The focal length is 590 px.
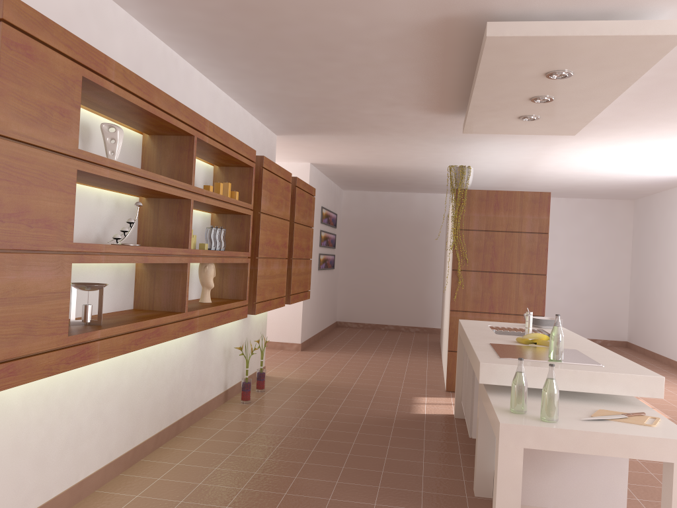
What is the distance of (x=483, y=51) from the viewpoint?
9.90 ft

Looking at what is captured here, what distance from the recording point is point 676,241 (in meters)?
8.15

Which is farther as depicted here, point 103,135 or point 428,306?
point 428,306

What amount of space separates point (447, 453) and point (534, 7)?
2.74m

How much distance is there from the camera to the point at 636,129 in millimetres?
5040

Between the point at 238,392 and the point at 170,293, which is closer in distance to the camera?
the point at 170,293

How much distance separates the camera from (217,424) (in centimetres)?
429

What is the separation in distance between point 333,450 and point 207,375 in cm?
123

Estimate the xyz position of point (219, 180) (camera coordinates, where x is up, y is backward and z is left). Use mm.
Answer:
(530, -4214, 853)

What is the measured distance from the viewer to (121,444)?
3.26m

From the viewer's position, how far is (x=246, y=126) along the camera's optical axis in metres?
5.13

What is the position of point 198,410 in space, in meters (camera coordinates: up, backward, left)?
(-1.15, -4.33, 1.04)

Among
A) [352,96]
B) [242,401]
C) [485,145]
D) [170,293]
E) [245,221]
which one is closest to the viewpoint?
[170,293]

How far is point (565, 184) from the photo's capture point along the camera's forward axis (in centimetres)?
857

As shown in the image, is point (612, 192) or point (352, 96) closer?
point (352, 96)

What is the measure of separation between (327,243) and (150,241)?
6.24 m

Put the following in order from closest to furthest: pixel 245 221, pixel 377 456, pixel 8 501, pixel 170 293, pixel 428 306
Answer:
pixel 8 501, pixel 170 293, pixel 377 456, pixel 245 221, pixel 428 306

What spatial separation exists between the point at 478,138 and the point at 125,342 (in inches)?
166

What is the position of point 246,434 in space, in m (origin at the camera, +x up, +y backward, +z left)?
(-1.26, -4.07, 0.64)

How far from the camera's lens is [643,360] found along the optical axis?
850 cm

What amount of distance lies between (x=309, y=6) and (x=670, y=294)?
742 cm

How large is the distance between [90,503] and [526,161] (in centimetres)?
573

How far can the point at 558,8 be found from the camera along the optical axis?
2788 millimetres
